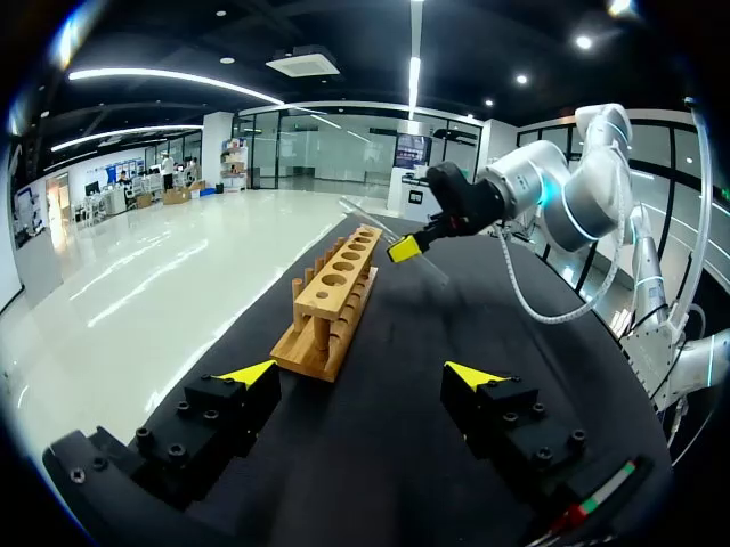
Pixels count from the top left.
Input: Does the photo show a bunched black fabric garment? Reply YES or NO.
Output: NO
Input: Of the two, point (418, 96) and the rack at pixel (335, 301), which one is farther back?
Output: Point (418, 96)
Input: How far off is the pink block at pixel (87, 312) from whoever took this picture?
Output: No pink block visible
Input: Estimate how far point (397, 120) lies from point (245, 210) in the physical scene.
Output: 4.29 m
